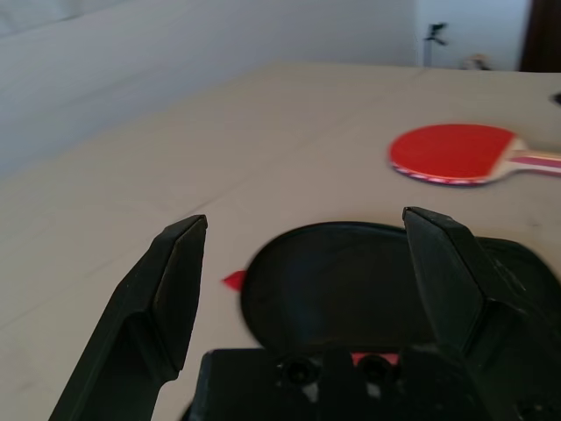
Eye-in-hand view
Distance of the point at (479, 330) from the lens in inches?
3.1
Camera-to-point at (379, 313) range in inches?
11.4
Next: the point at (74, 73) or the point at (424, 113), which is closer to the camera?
point at (424, 113)
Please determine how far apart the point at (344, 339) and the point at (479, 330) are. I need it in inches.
8.3
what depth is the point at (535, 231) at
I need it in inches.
13.4
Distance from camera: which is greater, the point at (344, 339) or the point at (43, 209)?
point at (43, 209)
